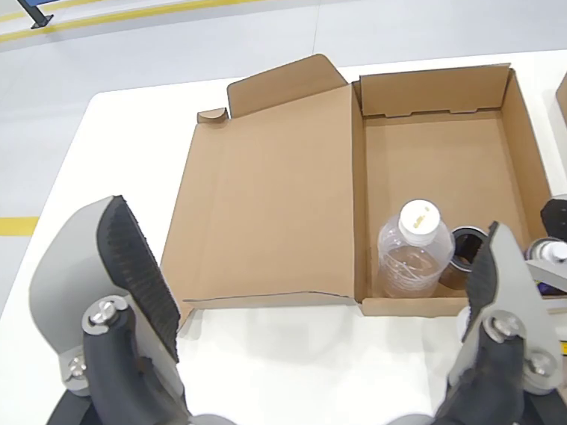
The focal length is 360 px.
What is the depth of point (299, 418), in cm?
38.6
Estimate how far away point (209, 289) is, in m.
0.447
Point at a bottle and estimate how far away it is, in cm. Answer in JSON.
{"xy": [417, 245], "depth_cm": 28.4}
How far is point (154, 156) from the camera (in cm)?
58.9
